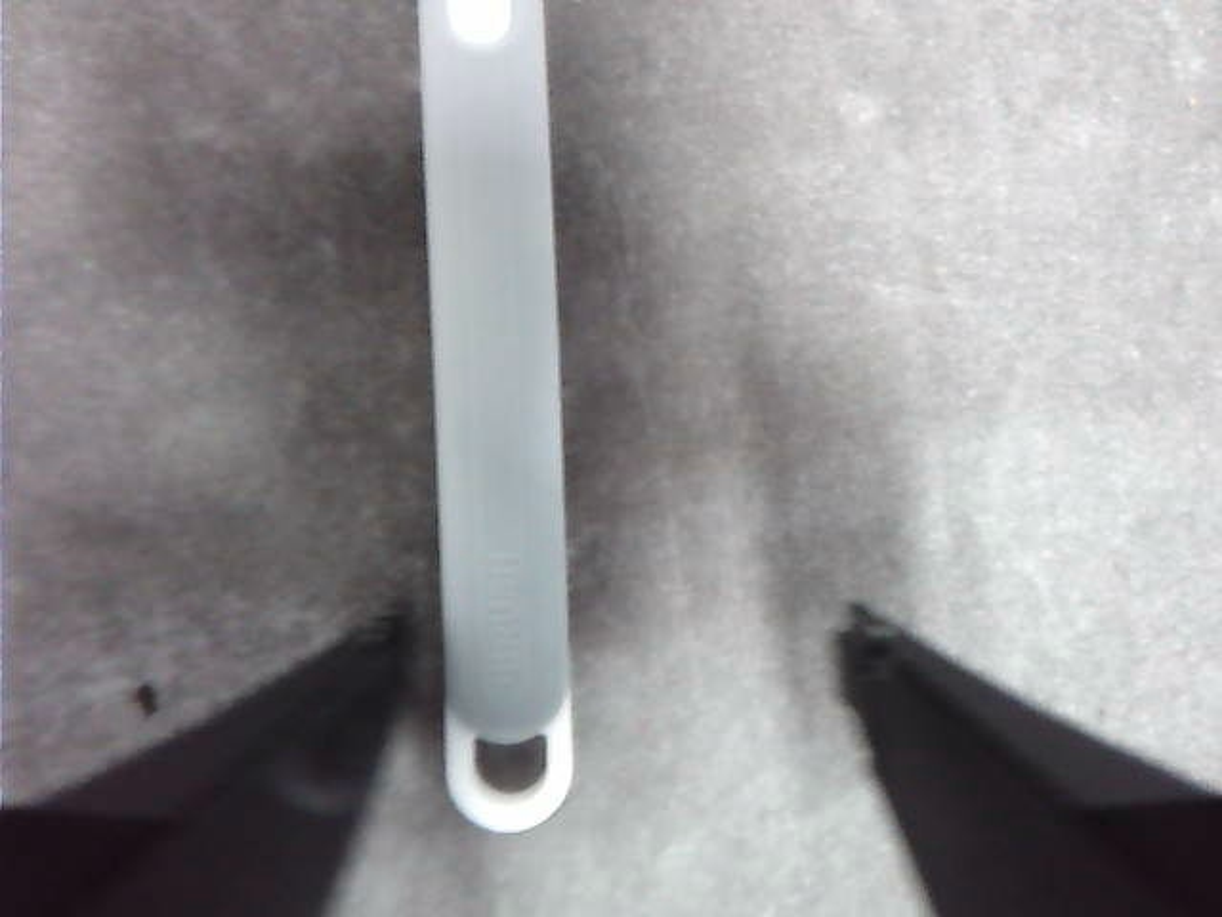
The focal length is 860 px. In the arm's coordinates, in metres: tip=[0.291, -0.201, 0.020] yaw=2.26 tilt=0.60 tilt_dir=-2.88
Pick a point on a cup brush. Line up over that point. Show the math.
Cup brush: pixel (499, 383)
Going straight down, the gripper lands at: (607, 634)
Gap right in the picture ≈ -0.021 m
Gap up in the picture ≈ 0.037 m
Picture right, in the arm's axes = (cos(yaw), sin(yaw)) = (cos(2.26), sin(2.26)) = (-0.636, 0.772)
Picture up, in the arm's axes = (-sin(yaw), cos(yaw)) = (-0.772, -0.636)
Move = gap right × picture right + gap up × picture up = -0.021 × (-0.636, 0.772) + 0.037 × (-0.772, -0.636) = (-0.015, -0.040) m
Target = tip + move = (0.291, -0.201) + (-0.015, -0.040) = (0.276, -0.241) m
Distance to move = √((-0.015)² + (-0.040)²) = 0.043 m
Lined up before the move (within 0.02 m)? 0.043 ≥ 0.02, so no
